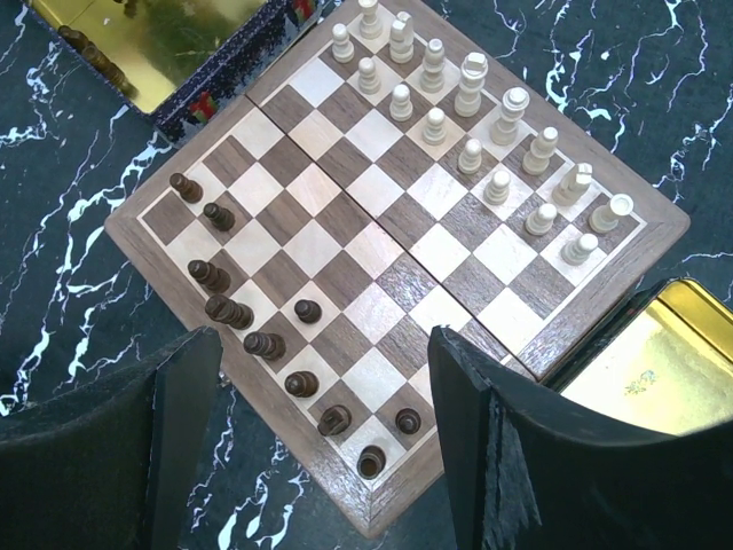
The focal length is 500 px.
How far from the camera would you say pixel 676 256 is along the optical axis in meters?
0.339

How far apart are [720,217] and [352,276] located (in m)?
0.253

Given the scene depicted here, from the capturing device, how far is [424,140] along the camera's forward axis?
0.344m

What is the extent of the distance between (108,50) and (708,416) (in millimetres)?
523

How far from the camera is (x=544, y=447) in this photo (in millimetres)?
65

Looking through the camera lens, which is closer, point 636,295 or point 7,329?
point 636,295

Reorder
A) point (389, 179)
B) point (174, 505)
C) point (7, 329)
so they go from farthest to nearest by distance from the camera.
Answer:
point (7, 329) → point (389, 179) → point (174, 505)

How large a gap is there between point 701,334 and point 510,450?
31.0 cm

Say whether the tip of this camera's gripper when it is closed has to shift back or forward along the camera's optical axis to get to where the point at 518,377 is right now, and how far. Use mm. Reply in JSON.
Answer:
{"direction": "back", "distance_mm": 45}

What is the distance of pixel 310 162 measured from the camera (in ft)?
1.148

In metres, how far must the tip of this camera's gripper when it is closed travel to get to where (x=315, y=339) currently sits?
0.178

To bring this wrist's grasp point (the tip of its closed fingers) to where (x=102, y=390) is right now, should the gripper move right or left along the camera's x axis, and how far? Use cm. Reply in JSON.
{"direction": "left", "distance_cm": 3.6}

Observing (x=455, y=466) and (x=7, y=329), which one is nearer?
(x=455, y=466)

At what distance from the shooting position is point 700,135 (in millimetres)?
356

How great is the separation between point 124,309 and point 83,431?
12.95 inches

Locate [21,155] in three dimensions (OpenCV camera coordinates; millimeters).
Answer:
(-291, -101, 404)

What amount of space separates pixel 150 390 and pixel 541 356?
0.861 ft

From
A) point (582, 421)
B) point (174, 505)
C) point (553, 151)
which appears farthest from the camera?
point (553, 151)

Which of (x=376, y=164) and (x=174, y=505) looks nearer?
(x=174, y=505)

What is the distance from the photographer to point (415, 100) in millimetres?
353

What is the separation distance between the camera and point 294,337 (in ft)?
1.069

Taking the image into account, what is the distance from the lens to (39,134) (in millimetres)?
406

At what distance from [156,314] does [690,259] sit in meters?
0.376

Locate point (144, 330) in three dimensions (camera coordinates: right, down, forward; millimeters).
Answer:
(-165, 41, 362)

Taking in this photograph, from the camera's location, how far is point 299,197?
13.58 inches

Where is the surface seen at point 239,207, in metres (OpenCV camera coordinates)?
(-0.090, -0.047, 0.348)

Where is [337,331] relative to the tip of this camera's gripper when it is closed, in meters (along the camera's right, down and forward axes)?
(-0.006, 0.018, 0.175)
